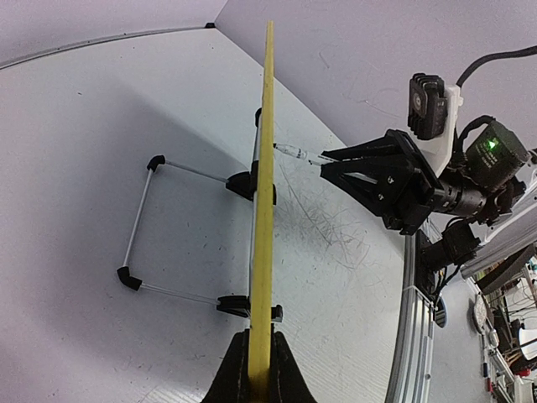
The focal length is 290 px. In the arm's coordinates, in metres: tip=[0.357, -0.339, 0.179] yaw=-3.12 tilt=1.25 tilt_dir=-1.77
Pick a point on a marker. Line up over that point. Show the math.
Marker: at (317, 159)
Spot straight below the gripper: (150, 370)
Gap right in the picture ≈ 0.077 m
Gap up in the picture ≈ 0.171 m
Picture right, in the arm's axes = (cos(yaw), sin(yaw)) = (cos(-3.12), sin(-3.12)) = (-1.000, -0.022)
Picture up, in the arm's axes = (-sin(yaw), cos(yaw)) = (0.022, -1.000)
Move = gap right * picture right + gap up * picture up = 0.077 * (-1.000, -0.022) + 0.171 * (0.022, -1.000) = (-0.073, -0.173) m
New position = tip + move = (0.357, -0.339) + (-0.073, -0.173) = (0.284, -0.512) m
Length of the move = sqrt((-0.073)^2 + (-0.173)^2) = 0.188 m
Lined up before the move (within 0.02 m)? 0.188 >= 0.02, so no
